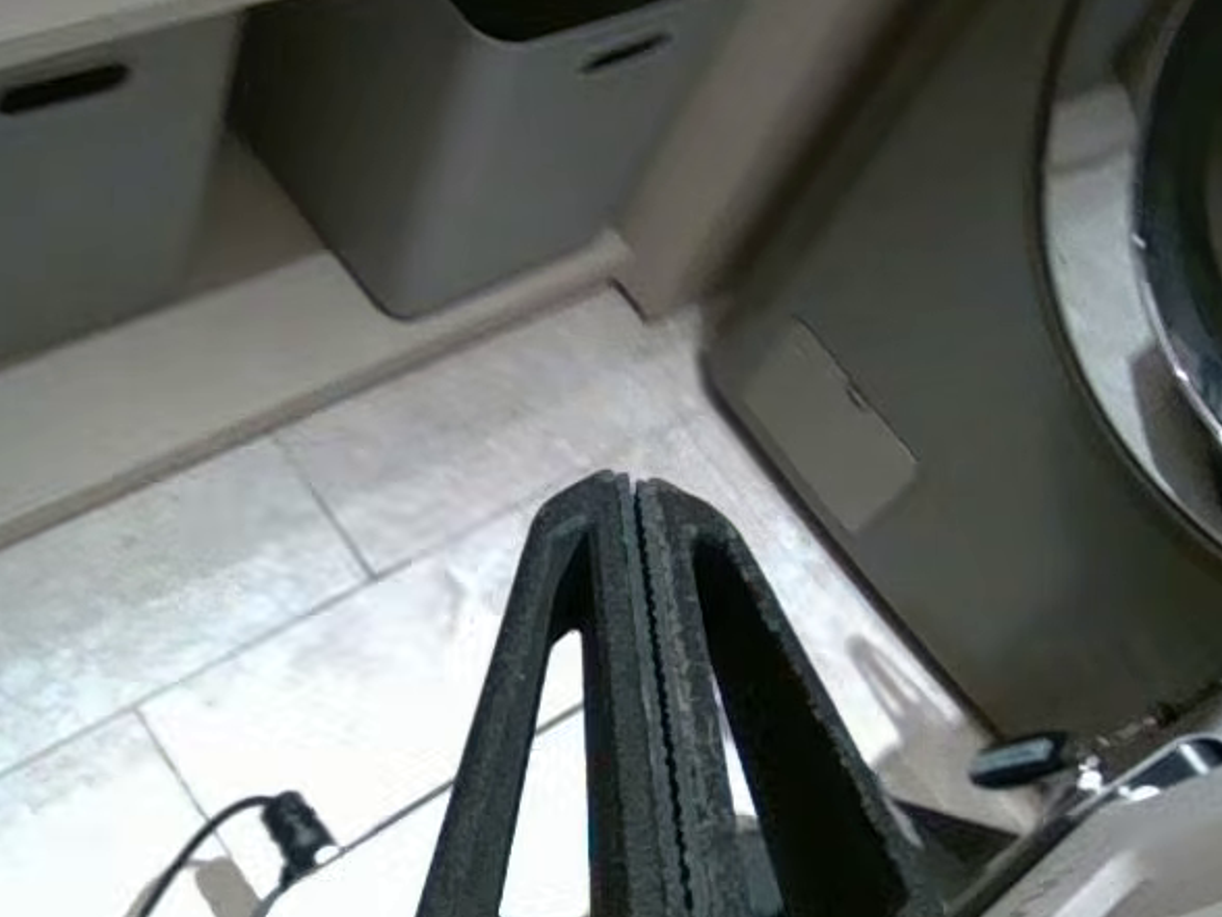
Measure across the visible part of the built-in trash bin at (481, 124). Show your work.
True span ≈ 34.9 cm
Endpoints: (277, 178), (703, 66)
Span in pixels = sqrt((703 - 277)^2 + (178 - 66)^2) = 440 px
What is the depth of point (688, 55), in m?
1.02
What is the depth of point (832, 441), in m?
1.11
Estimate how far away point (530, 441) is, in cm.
114.2
